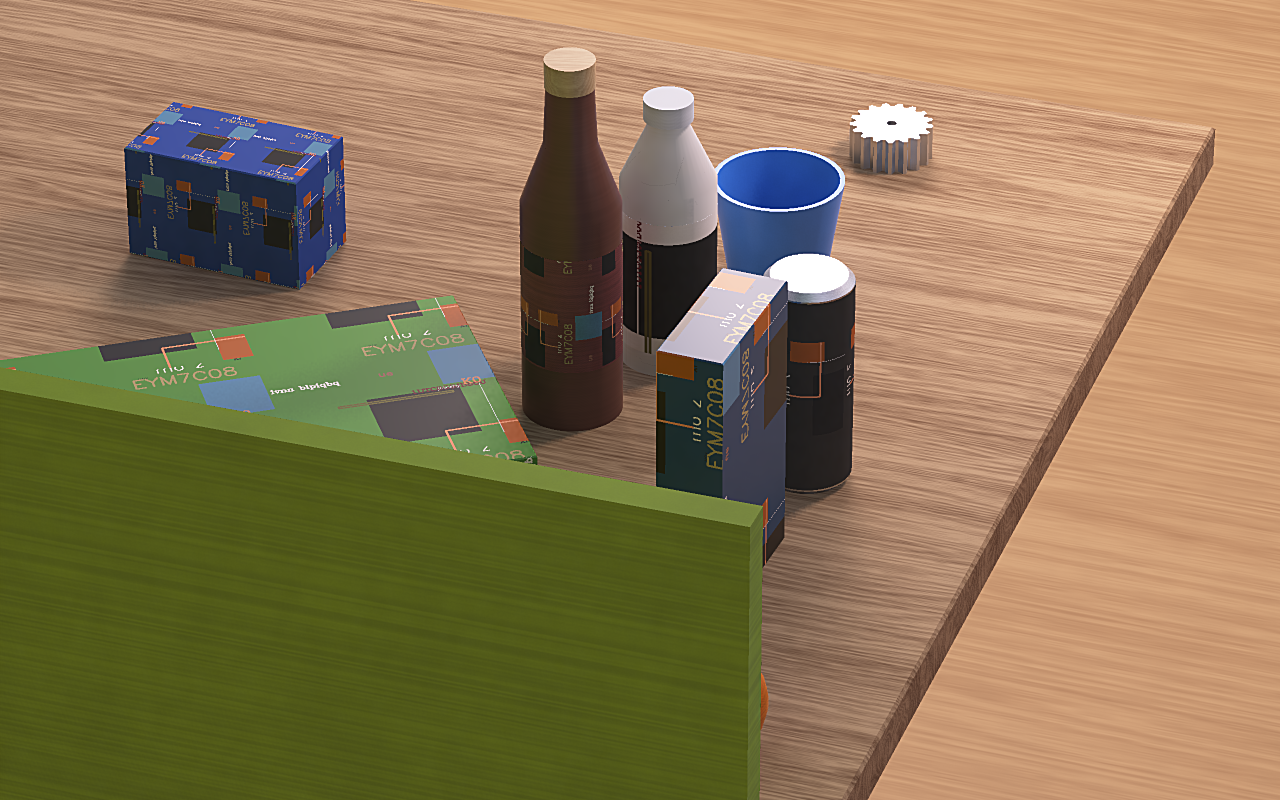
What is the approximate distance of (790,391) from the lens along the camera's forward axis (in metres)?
3.235

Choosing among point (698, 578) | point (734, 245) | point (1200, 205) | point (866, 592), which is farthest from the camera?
point (1200, 205)

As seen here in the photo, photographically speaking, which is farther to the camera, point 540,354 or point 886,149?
point 886,149

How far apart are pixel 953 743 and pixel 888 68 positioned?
106.9 centimetres

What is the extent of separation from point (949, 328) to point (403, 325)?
343 millimetres

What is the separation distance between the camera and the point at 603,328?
3.304 metres

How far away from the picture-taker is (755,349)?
3.113 m

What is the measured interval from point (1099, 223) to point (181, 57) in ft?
2.077

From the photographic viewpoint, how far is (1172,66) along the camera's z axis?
5.079m

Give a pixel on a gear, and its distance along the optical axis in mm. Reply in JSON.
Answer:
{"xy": [891, 139], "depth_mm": 3595}

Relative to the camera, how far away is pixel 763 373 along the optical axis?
10.285ft

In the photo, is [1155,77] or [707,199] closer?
[707,199]

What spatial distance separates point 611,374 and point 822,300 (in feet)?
0.579

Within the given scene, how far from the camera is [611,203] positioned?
327.2cm

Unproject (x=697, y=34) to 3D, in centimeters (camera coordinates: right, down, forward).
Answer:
(5.2, -33.2, 513.4)

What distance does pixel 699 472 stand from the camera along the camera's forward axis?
3.106m

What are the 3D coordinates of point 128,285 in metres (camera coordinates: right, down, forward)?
(-0.315, -0.070, 3.482)

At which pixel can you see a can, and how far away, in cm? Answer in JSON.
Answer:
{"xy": [818, 371], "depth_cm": 322.6}

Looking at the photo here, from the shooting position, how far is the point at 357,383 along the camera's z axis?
3277 mm
